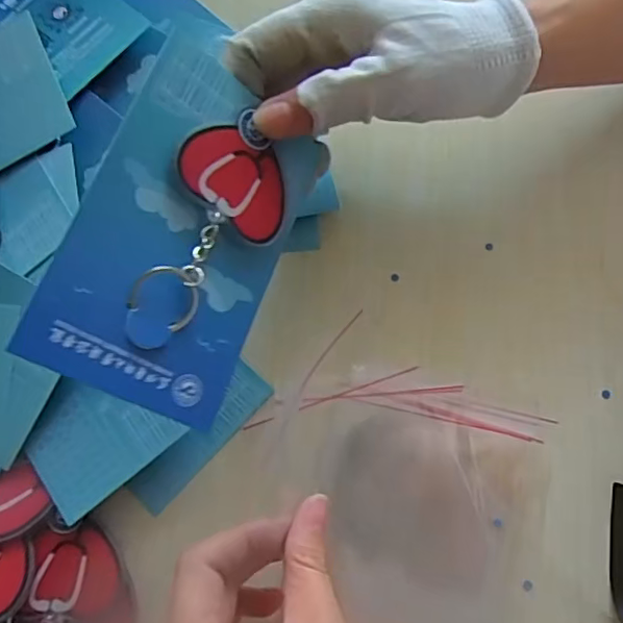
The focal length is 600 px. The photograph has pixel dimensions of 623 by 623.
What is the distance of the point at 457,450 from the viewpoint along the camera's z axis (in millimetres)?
280

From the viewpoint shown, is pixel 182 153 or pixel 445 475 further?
pixel 445 475

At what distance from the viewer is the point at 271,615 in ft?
0.801

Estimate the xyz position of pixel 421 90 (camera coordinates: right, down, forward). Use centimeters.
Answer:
(4.4, -8.8, 23.8)

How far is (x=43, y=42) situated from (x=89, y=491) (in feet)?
0.778

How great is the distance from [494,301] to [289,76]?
0.480 feet

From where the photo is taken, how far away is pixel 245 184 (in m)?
0.240

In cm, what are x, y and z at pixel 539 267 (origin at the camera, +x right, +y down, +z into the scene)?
(11.6, -2.2, 30.4)

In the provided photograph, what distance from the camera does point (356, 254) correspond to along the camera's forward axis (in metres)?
0.310

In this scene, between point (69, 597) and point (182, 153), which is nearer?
point (182, 153)

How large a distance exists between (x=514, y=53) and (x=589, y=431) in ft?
0.560

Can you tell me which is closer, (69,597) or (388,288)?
(69,597)

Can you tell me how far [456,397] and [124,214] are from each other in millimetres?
172

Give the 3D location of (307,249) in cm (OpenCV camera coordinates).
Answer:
(-0.2, -3.2, 31.4)

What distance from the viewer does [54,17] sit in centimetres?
33.5

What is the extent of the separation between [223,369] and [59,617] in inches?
5.21

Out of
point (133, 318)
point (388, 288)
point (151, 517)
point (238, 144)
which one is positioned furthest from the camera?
point (388, 288)

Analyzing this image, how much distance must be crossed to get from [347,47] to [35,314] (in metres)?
0.157

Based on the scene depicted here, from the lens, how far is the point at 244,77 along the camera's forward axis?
0.244 metres

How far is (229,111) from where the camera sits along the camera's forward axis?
24.0 cm

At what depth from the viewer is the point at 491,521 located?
0.885 feet

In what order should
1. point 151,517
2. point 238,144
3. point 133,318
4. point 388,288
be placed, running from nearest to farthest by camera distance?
point 133,318 → point 238,144 → point 151,517 → point 388,288

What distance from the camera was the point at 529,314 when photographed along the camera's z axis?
29.7cm
